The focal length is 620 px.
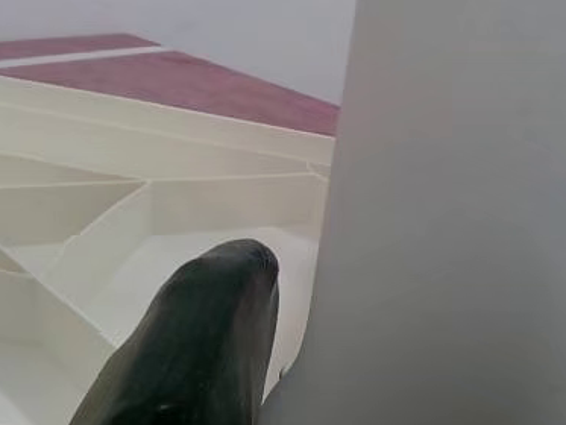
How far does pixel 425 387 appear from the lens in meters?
0.06

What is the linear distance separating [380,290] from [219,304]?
1.9 centimetres

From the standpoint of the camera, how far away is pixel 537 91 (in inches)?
2.13

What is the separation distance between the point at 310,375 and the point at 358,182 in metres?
0.02

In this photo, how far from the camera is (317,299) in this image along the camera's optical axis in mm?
66

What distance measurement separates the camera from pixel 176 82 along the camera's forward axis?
2.083 feet

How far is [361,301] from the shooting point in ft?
0.20

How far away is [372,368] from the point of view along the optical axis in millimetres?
62

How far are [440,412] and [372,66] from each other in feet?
0.12

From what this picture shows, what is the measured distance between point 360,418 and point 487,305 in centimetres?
1.8

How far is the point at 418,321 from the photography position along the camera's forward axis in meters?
0.06

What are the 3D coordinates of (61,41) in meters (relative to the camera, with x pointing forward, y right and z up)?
(0.755, -0.257, 0.200)

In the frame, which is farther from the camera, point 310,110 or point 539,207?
point 310,110

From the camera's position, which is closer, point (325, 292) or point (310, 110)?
point (325, 292)

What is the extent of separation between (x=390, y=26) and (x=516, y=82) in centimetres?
1.3

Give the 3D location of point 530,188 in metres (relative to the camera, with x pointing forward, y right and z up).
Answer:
(0.055, 0.023, 0.002)

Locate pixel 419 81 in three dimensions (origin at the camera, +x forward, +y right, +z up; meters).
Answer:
(0.058, 0.013, 0.013)

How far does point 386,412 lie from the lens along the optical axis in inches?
2.44

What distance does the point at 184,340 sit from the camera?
6.5 cm

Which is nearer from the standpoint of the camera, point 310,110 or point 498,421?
point 498,421
